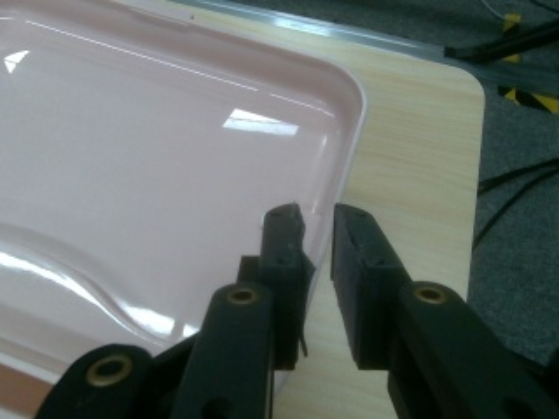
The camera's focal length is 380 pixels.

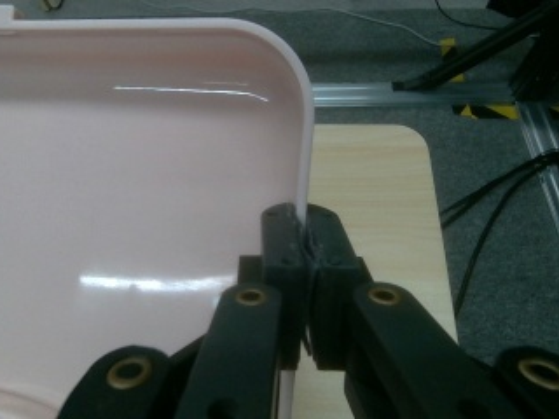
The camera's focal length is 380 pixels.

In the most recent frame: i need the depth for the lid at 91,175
17.3 cm
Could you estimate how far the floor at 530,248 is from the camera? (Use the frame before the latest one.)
87.5 cm
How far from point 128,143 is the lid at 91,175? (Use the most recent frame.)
2.4 cm
